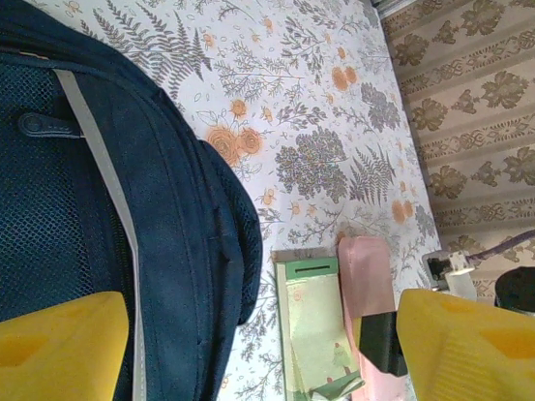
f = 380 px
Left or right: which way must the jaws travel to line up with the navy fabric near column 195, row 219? Left
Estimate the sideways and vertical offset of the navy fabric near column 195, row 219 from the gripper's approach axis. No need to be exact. 4cm to the left, then 7cm down
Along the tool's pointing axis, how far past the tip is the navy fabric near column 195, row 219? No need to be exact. 14cm
